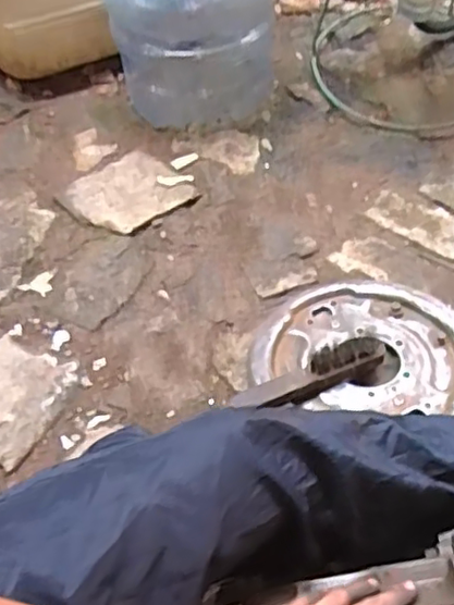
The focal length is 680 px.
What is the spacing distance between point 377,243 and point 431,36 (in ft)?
1.60

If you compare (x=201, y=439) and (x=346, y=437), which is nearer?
(x=201, y=439)

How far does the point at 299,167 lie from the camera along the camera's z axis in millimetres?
1144

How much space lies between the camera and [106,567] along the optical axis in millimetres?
459

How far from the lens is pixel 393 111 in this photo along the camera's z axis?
1.19m

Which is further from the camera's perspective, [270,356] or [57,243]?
[57,243]

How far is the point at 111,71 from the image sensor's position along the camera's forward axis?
1.26 meters

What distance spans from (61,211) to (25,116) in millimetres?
224

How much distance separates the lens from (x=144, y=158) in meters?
1.16

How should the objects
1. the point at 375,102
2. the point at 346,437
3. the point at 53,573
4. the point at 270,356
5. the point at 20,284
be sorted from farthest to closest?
1. the point at 375,102
2. the point at 20,284
3. the point at 270,356
4. the point at 346,437
5. the point at 53,573

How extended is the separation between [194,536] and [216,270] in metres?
0.60

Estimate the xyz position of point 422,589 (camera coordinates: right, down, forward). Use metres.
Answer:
(0.167, 0.245, 0.544)

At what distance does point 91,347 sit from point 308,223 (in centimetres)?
38.1

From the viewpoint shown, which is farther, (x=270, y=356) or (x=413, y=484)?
(x=270, y=356)

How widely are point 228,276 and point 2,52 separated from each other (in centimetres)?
54.1

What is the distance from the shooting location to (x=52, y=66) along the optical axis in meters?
1.23

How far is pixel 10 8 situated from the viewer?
3.833ft

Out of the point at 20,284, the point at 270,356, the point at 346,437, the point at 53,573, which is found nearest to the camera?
the point at 53,573

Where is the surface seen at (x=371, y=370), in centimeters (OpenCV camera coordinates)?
(19.4, 9.2, 88.9)

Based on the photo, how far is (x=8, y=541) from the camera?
466 mm

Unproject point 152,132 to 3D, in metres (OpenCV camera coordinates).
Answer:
(-0.119, -0.277, 1.194)

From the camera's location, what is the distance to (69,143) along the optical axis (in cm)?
118.0

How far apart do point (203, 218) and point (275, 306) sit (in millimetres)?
201
